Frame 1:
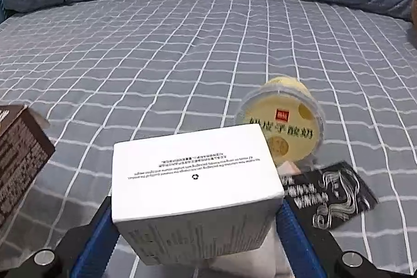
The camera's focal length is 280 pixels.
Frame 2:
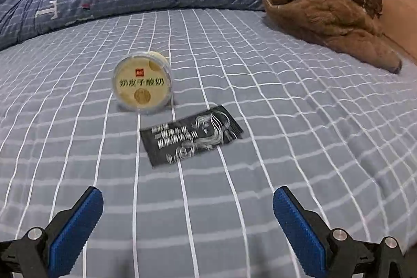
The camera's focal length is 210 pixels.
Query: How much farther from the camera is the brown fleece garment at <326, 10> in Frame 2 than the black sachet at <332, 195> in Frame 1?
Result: 19.0 cm
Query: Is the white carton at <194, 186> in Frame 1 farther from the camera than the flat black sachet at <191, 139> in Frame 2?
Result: nope
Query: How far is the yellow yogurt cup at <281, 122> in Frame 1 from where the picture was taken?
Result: approximately 24.8 cm
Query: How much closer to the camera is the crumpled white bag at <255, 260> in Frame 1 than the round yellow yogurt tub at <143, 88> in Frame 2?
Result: 8.9 cm
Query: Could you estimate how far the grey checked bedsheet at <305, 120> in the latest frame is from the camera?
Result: approximately 27.8 cm
